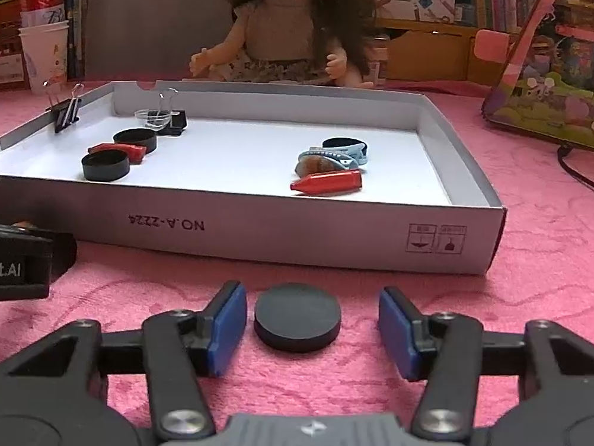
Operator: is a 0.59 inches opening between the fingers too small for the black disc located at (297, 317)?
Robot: Yes
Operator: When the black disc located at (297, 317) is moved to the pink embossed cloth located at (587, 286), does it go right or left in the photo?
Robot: Right
